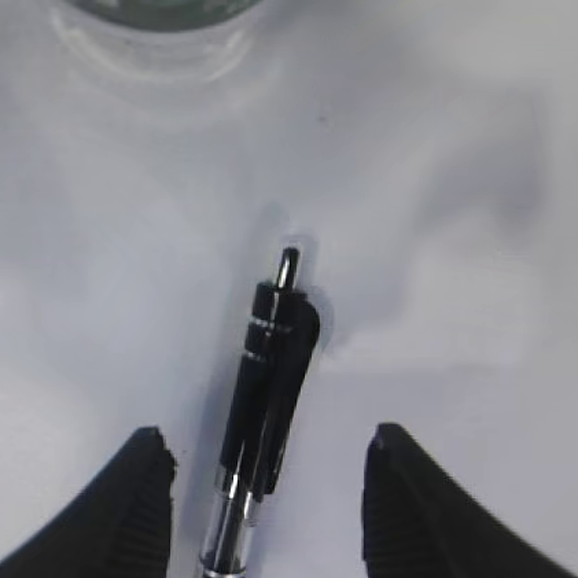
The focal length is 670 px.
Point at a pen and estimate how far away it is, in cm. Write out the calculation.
Position in the image: (257, 455)
Opposite edges: (222, 449), (282, 462)
Span in pixels = sqrt((282 - 222)**2 + (462 - 449)**2) = 61 px
Actual span ~ 1.5 cm
Distance from the camera = focal length * actual span / span in pixels = 670 * 1.5 / 61 = 16.5 cm
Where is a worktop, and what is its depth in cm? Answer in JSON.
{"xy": [541, 343], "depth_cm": 16.8}
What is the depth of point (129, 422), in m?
0.157
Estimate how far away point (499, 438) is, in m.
0.170
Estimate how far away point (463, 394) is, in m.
0.167
